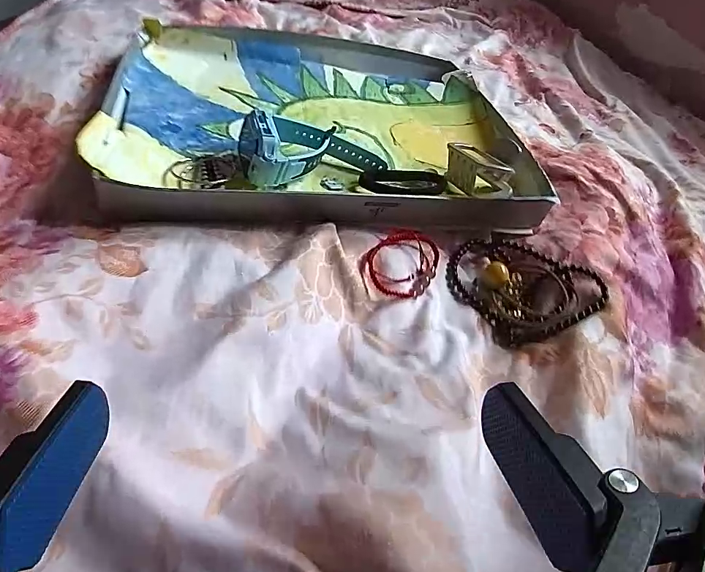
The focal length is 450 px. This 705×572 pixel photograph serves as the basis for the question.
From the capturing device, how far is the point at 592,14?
109.5 cm

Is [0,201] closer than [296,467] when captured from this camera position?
No

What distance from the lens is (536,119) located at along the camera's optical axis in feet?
1.807

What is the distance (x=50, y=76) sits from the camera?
322 millimetres

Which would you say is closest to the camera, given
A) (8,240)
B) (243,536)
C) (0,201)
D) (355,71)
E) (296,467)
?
(243,536)

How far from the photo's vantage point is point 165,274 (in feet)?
0.754

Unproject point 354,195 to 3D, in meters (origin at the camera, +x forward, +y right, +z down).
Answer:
(0.276, 0.002, -0.056)

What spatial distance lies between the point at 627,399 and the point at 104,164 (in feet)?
1.111

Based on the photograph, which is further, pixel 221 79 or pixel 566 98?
pixel 566 98

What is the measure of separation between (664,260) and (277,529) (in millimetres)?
360

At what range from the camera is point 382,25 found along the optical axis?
2.930 ft

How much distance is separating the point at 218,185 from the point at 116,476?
19.9 cm

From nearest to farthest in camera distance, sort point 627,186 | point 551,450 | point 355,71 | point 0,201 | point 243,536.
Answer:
point 551,450 < point 243,536 < point 0,201 < point 627,186 < point 355,71

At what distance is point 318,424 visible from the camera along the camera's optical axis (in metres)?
0.198

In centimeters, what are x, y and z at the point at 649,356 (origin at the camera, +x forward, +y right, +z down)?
(26.4, 21.1, 5.2)

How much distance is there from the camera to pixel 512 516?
0.165 m

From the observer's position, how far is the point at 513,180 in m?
0.388

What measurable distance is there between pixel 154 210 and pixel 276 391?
0.440 ft

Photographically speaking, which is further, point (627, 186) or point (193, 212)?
point (627, 186)

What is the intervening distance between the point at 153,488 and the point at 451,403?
0.457ft

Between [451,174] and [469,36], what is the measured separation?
2.832ft

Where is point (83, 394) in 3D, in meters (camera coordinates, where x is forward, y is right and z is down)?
(0.091, -0.063, 0.027)

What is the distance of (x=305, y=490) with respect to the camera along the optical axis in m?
0.164
